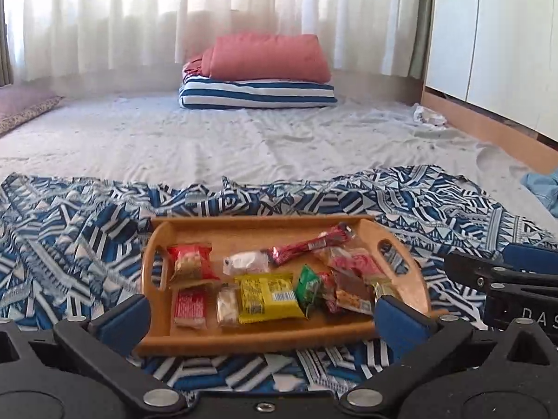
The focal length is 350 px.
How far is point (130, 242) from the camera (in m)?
0.515
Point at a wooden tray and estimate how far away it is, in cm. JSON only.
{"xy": [229, 236], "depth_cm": 54.4}
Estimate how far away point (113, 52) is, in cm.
146.6
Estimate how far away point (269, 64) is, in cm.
135.1
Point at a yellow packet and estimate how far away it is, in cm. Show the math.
Position in the image: (268, 296)
Edges: (241, 299), (294, 294)
Size in the image = sqrt((294 - 241)**2 + (299 - 294)**2) = 53 px
Actual size ~ 6.5 cm
Depth = focal length * actual size / size in the image = 350 * 6.5 / 53 = 42.9 cm
